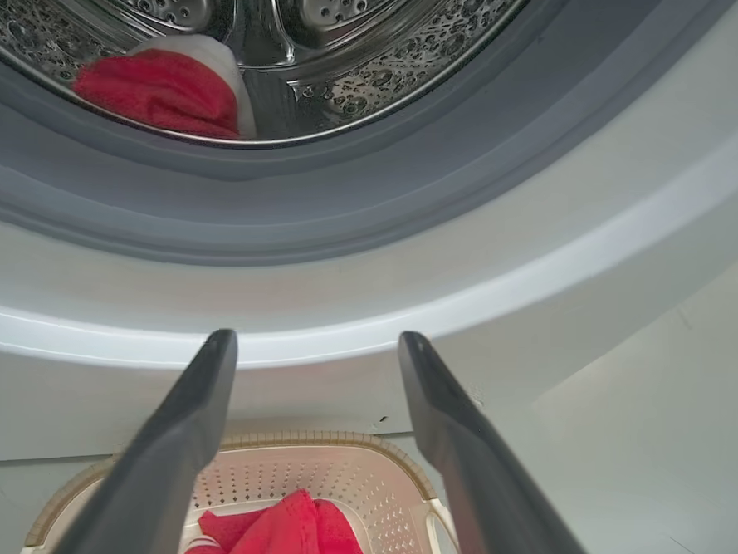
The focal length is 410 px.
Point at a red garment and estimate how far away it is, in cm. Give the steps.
Pixel: (153, 86)
Edge pixels: (79, 72), (236, 103)
Size in pixels = √((236 − 79)² + (103 − 72)²) = 160 px
Actual size ≈ 7.1 cm
Distance = focal length × actual size / size in pixels = 410 × 7.1 / 160 = 18.2 cm
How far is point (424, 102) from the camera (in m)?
0.165
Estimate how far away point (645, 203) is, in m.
0.183
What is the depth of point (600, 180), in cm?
17.7
